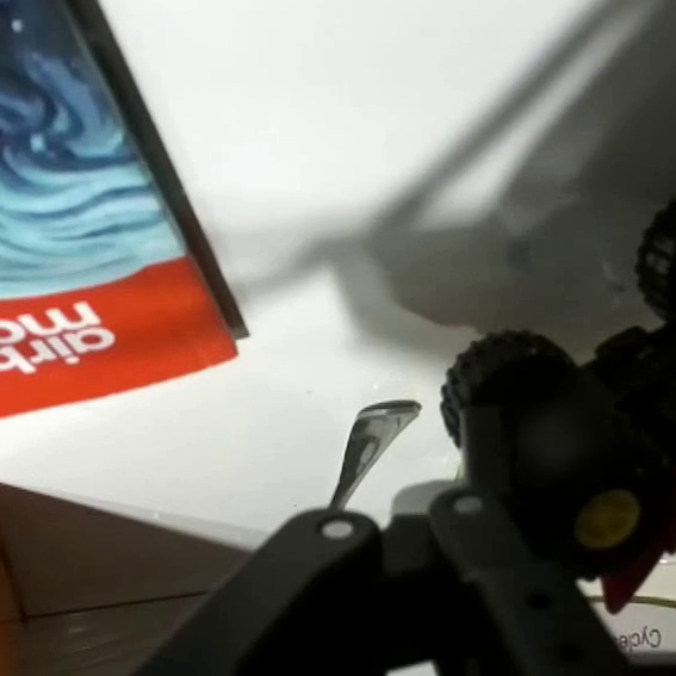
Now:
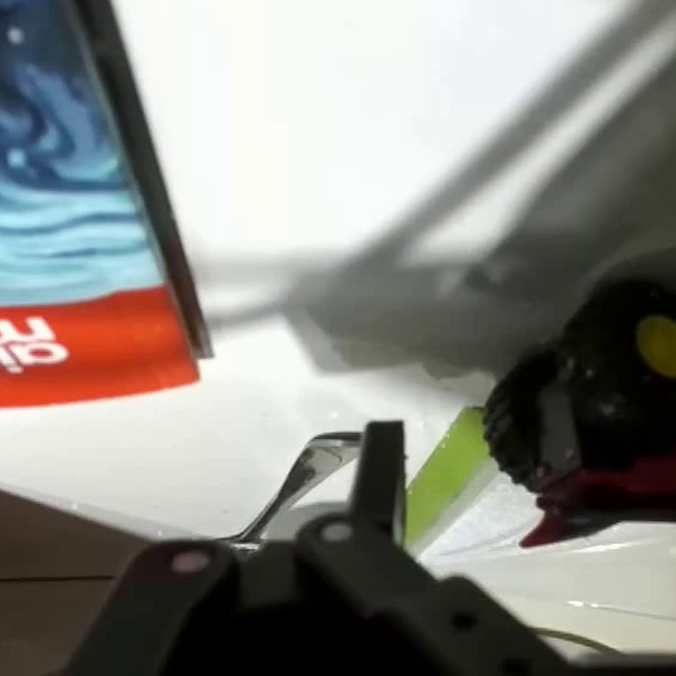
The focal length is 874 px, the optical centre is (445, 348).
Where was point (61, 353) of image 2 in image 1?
[109, 337]
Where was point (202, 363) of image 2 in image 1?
[239, 341]
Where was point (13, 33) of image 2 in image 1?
[16, 24]
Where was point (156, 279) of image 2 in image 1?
[178, 250]
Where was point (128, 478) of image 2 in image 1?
[198, 479]
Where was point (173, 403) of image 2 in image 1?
[221, 387]
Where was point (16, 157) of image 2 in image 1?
[37, 142]
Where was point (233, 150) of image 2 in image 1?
[223, 118]
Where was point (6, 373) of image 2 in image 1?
[65, 365]
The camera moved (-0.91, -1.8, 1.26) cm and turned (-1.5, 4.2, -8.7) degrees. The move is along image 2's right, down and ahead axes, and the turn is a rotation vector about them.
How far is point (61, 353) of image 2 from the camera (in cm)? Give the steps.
Match in image 1: (109, 337)
Lens distortion: small
Without the rotation = (109, 337) rotated by (1.5, -4.2, 8.7) degrees = (40, 256)
Shift in y = 256 - 353 = -97 px
Pixels from centre = 256 - 348 = -92 px
Depth = (focal length * move down - pixels from centre * move ahead) / shift = (874 * (-1.8) - (-92) * 1.26) / (-97) = (-1573.2 - (-115.92)) / (-97) = -1457.28 / (-97) = 15.0 cm
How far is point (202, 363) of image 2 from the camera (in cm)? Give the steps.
Match in image 1: (239, 341)
Lens distortion: small
Without the rotation = (239, 341) rotated by (1.5, -4.2, 8.7) degrees = (175, 281)
Shift in y = 281 - 363 = -82 px
Pixels from centre = 281 - 348 = -67 px
Depth = (focal length * move down - pixels from centre * move ahead) / shift = (874 * (-1.8) - (-67) * 1.26) / (-82) = (-1573.2 - (-84.42)) / (-82) = -1488.78 / (-82) = 18.2 cm
